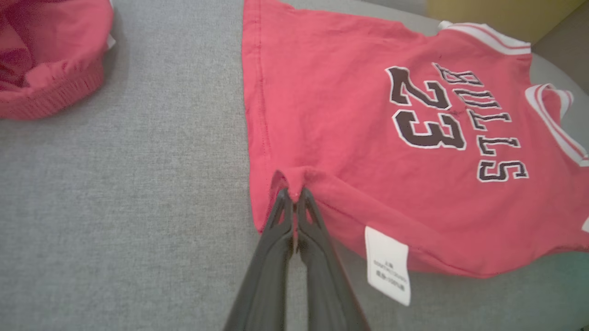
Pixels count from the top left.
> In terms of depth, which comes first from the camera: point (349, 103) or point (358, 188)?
Point (358, 188)
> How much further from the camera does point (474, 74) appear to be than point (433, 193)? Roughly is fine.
3 inches
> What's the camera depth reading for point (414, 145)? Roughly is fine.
8 inches
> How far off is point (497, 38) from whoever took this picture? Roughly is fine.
11 inches
